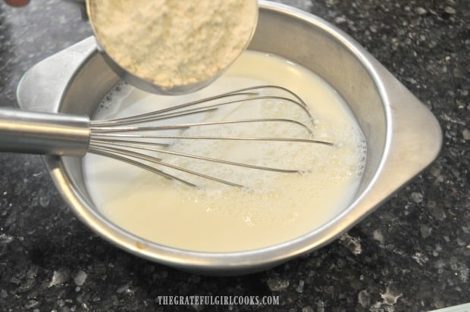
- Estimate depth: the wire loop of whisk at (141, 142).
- About 38.5 cm
